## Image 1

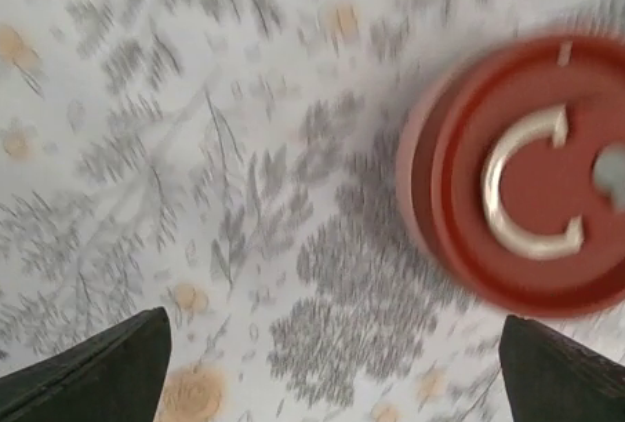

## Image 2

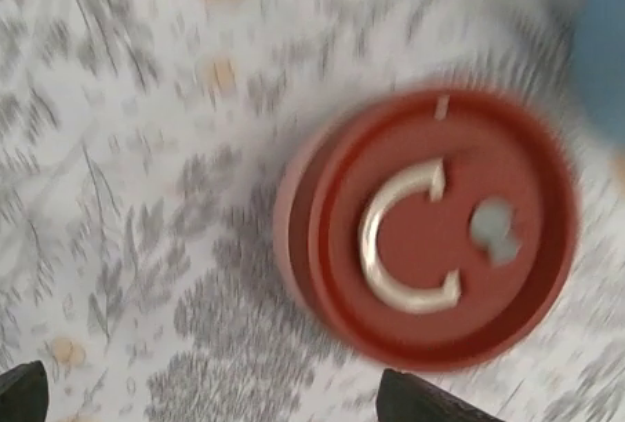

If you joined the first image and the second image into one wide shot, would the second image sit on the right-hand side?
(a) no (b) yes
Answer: (b)
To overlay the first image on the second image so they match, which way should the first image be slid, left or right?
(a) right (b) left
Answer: (b)
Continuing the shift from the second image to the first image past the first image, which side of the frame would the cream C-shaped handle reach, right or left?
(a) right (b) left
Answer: (a)
